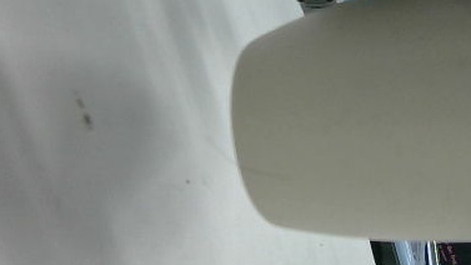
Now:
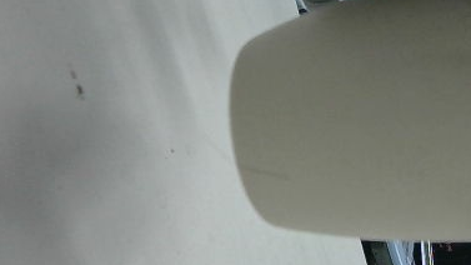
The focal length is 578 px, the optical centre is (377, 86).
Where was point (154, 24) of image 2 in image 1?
[164, 41]
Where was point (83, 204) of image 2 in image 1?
[93, 248]
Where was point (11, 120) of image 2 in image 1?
[12, 158]
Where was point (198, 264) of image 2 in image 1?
out of view
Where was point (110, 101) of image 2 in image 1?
[120, 129]
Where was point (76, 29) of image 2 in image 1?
[82, 49]
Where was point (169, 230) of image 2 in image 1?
out of view
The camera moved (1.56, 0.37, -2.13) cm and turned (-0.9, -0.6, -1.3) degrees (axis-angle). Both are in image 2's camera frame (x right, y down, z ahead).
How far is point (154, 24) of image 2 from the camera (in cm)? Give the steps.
Match in image 1: (164, 41)
Lens distortion: small
Without the rotation = (164, 41) rotated by (0.9, 0.6, 1.3) degrees = (172, 27)
Shift in x = 172 - 154 = 18 px
Pixels from centre = 172 - 377 = -205 px
Depth = (focal length × move right - pixels from centre × move ahead) / shift = (578 × 1.56 - (-205) × (-2.13)) / 18 = (901.68 - 436.65) / 18 = 465.03 / 18 = 25.8 cm
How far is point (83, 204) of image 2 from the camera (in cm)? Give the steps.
Match in image 1: (93, 248)
Lens distortion: small
Without the rotation = (93, 248) rotated by (0.9, 0.6, 1.3) degrees = (98, 231)
Shift in y = 231 - 204 = 27 px
Pixels from centre = 231 - 86 = 145 px
Depth = (focal length × move down - pixels from centre × move ahead) / shift = (578 × 0.37 - 145 × (-2.13)) / 27 = (213.86 - (-308.85)) / 27 = 522.71 / 27 = 19.4 cm
